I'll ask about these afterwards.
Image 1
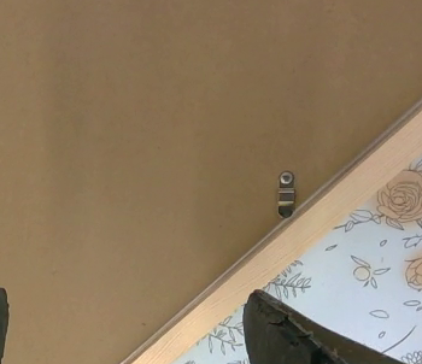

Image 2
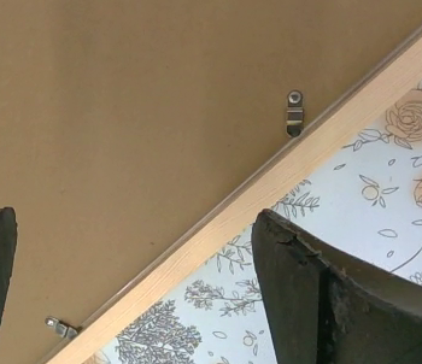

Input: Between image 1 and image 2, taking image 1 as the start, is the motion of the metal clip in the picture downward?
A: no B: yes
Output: A
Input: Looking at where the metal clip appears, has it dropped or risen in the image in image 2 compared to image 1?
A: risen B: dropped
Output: A
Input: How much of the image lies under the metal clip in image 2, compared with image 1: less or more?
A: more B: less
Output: A
